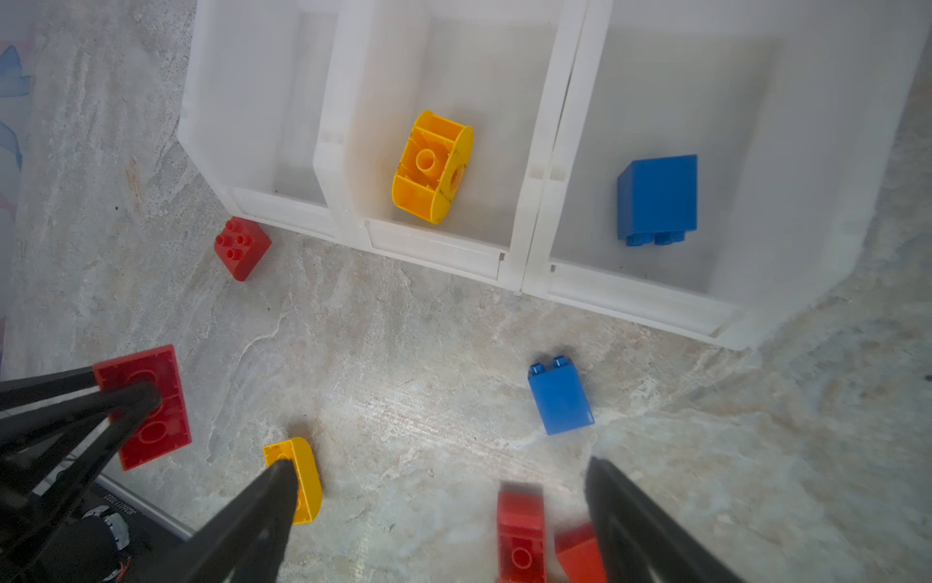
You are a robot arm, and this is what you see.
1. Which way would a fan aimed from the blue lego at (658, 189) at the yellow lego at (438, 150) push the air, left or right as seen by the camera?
left
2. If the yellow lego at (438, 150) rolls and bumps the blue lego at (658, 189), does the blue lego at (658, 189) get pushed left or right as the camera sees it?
right
